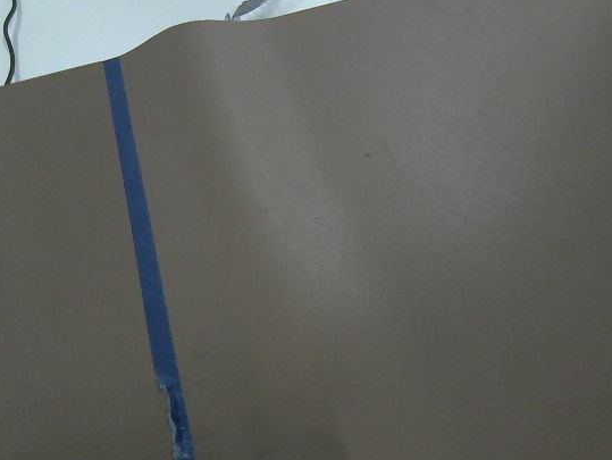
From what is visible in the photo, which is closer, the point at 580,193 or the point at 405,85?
the point at 580,193

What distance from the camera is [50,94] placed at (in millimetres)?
309

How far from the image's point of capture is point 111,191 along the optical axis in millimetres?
275

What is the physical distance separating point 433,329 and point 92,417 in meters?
0.151

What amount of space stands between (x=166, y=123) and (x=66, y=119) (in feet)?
0.192

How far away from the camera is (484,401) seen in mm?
217

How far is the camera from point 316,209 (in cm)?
26.4

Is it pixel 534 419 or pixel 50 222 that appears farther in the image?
pixel 50 222

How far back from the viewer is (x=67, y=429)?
22.0cm

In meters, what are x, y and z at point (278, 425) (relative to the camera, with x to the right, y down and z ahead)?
(-0.011, 0.080, 0.216)

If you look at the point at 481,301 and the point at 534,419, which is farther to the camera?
the point at 481,301

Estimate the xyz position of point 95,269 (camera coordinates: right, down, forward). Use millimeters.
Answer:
(-101, 19, 254)

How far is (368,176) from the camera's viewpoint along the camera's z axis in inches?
10.68

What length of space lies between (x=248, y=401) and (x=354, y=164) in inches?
5.10

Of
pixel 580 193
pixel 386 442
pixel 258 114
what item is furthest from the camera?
pixel 258 114

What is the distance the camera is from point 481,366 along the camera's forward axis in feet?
0.733

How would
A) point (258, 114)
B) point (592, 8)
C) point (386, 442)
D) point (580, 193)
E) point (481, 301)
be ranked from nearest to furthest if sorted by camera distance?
1. point (386, 442)
2. point (481, 301)
3. point (580, 193)
4. point (258, 114)
5. point (592, 8)

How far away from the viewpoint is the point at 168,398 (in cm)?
22.4

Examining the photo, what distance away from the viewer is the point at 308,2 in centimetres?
48.9

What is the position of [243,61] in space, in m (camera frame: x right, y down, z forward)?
(-0.037, -0.099, 0.313)

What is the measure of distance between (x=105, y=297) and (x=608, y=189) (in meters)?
0.249

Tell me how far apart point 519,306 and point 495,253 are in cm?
2.7

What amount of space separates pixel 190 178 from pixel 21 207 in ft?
0.290
